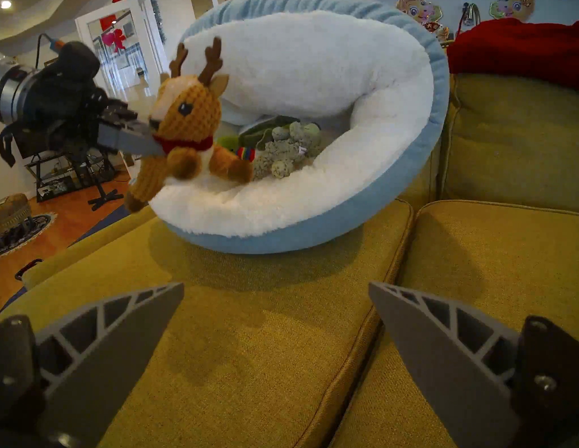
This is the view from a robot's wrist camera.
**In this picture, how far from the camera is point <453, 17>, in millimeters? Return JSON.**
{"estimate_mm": 1403}

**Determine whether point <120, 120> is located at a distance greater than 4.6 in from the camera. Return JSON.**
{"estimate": true}

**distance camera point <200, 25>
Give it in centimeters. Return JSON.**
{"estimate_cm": 35}

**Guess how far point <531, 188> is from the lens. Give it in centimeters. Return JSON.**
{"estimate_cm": 42}

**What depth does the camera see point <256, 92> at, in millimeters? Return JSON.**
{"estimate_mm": 375}

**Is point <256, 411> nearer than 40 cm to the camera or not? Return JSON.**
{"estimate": true}

